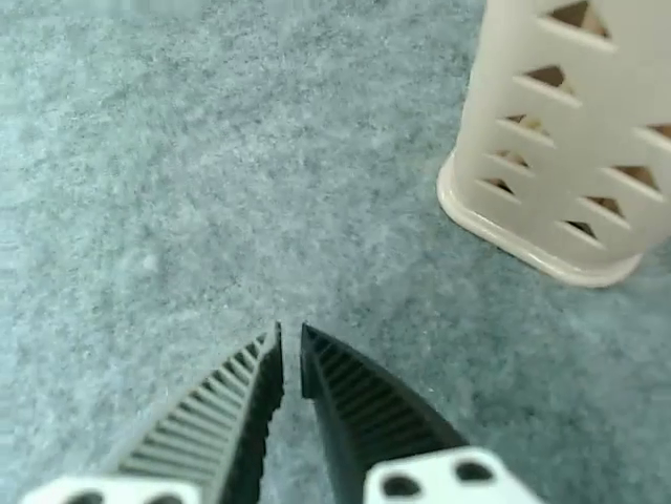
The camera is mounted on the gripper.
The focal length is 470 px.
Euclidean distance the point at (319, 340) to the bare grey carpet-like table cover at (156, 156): 121 mm
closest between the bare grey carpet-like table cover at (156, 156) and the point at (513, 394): The point at (513, 394)
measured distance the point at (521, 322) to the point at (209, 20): 192 mm
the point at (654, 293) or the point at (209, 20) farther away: The point at (209, 20)
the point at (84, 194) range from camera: 196 mm
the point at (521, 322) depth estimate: 166 mm
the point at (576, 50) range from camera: 102 mm
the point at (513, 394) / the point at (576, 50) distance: 106 mm
